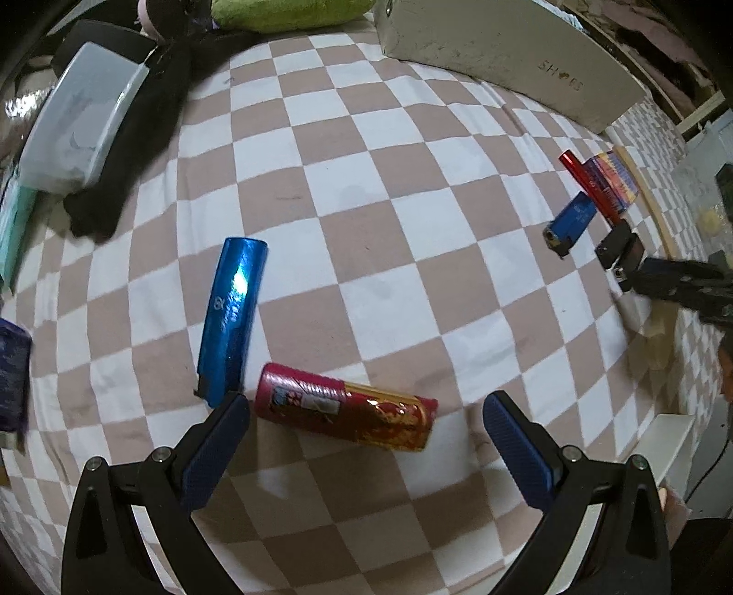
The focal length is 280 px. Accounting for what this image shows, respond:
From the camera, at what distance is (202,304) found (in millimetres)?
123

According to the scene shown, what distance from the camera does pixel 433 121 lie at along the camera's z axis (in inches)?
6.30

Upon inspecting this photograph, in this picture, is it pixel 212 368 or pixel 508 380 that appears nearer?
pixel 212 368

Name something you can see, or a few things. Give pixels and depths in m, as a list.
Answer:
- checked cloth (366,182): 0.144 m
- red-gold lighter (344,417): 0.110 m
- blue lighter (232,315): 0.117 m

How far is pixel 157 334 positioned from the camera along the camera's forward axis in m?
0.117

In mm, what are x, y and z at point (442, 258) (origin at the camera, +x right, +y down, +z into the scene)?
(41, -29, 140)

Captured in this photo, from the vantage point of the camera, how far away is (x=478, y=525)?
115 mm

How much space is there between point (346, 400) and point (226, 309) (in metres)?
0.067

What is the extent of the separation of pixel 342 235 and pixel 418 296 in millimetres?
48

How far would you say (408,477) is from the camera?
118 mm

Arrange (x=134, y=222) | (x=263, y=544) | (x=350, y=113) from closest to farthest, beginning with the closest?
(x=263, y=544) → (x=134, y=222) → (x=350, y=113)

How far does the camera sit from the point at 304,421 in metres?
0.109

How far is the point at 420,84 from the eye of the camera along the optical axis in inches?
6.65

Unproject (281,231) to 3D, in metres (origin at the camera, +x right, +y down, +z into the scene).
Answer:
(-0.041, -0.042, 0.134)

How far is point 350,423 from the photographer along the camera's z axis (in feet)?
0.362

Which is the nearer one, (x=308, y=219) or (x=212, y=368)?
(x=212, y=368)

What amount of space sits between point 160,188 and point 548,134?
0.320 meters

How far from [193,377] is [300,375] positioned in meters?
0.056
